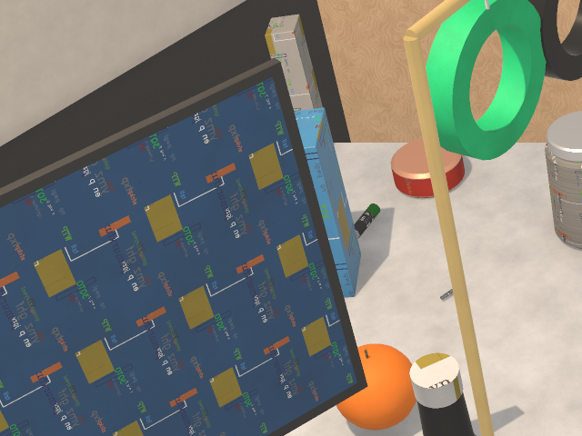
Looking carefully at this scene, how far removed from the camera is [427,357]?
2.306 feet

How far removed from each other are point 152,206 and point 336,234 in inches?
16.04

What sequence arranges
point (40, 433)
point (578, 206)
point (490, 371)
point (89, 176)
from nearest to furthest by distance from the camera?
point (89, 176) < point (40, 433) < point (490, 371) < point (578, 206)

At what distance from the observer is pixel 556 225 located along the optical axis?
1225 mm

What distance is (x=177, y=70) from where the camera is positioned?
12.804 feet

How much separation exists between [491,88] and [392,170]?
1.330 ft

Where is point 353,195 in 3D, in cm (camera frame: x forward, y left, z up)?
(139.3, -7.6, 2.7)

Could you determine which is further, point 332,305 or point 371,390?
point 371,390

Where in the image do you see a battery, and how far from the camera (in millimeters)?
(366, 219), 1326 millimeters

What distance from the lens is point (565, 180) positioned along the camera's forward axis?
1164 millimetres

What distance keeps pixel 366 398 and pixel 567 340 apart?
0.221 meters

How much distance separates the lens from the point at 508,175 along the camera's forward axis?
1.352 meters

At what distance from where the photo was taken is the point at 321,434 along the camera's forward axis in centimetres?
108.8

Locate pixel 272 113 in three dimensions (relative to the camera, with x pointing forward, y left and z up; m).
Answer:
(0.825, 0.013, 0.076)

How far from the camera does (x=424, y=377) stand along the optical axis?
69.0 cm

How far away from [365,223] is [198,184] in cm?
52.5

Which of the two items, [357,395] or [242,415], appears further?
[357,395]

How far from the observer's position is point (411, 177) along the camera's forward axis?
52.70 inches
